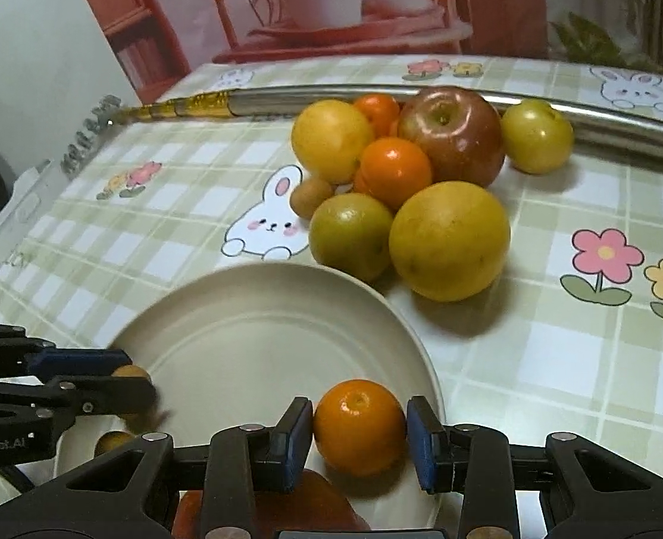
Input: How far is the surface at (303, 280) away from the surface at (405, 158) in centimetres? A rough figure will do. Digits only.
Output: 8
Input: What's the camera's distance to the surface at (303, 280) in centimetres? A rough figure will do. Digits only.
Output: 22
Input: i need the depth for the surface at (150, 469)
Give it in centimetres. A rough figure will do. Digits only.
Output: 7
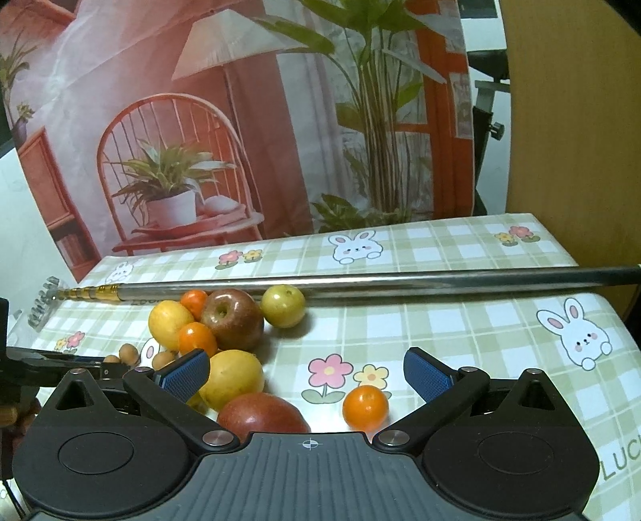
Input: How far is the surface at (383, 193) away from the surface at (287, 242) in centimetres? A rough figure will do. Digits only.
Output: 28
Input: What's the camera's distance to the surface at (83, 394) in centimetres? A rough figure will do. Digits only.
Output: 7
Input: i need the depth for the surface at (206, 204)
Give it in centimetres. A rough figure will do. Digits only.
Output: 67
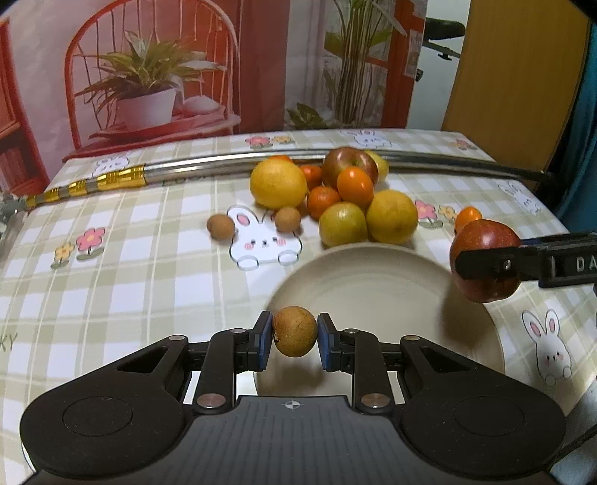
Input: How far is the surface at (291, 330) away from the surface at (136, 347) in centimetres? A rough figure will do. Digits only.
Output: 14
Input: What's the camera's distance to the surface at (291, 330) in centimetres? A rough figure will do. Digits only.
Output: 14
Input: i need the depth for the surface at (419, 362)
Give it in centimetres. A rough figure will do. Digits only.
Output: 8
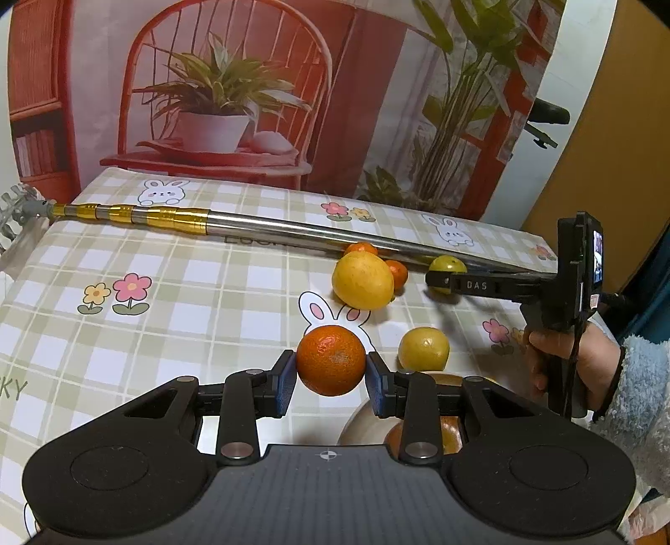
Input: How far is the surface at (401, 61) away from the surface at (539, 315) in centimetres? A rough figure will do. Digits only.
Output: 54
Input: What's the camera's distance to the surface at (383, 243) in centimetres? A rough figure will do. Digits only.
Output: 37
Input: i need the depth for the surface at (438, 108)
Give it in centimetres. A rough figure will do. Digits only.
Output: 58
